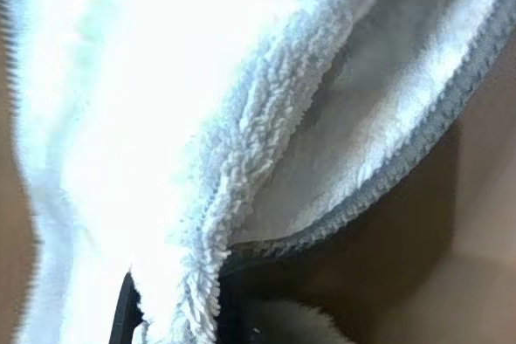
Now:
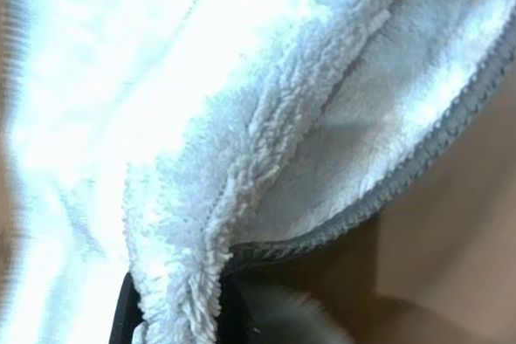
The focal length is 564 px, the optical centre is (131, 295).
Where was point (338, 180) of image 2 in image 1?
moved
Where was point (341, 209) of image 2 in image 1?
moved
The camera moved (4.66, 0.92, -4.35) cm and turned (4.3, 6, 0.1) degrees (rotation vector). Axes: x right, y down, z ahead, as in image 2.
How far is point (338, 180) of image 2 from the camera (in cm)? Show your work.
In image 1: it moved, so can't triangulate
Estimated depth ≈ 13.2 cm
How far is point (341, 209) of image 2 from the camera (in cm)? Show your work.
In image 1: it moved, so can't triangulate
Estimated depth ≈ 13.6 cm
